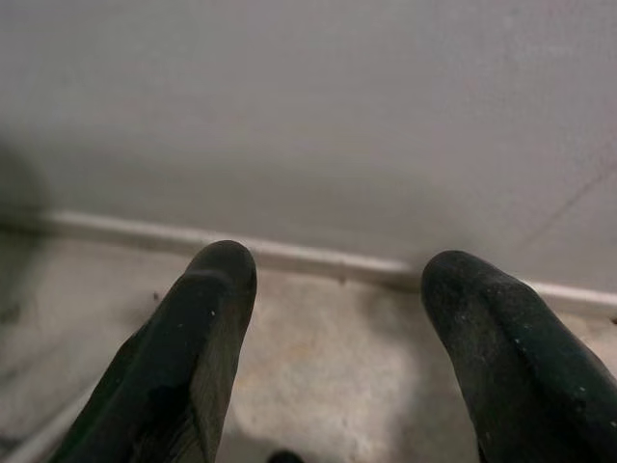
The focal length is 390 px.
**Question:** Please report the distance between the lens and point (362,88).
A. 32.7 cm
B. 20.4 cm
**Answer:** A. 32.7 cm

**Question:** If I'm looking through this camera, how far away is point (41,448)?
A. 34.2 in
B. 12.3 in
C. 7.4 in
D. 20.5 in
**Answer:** D. 20.5 in

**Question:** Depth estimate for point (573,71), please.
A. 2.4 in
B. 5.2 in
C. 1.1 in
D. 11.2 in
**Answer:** D. 11.2 in

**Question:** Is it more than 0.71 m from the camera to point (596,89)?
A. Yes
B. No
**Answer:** B. No

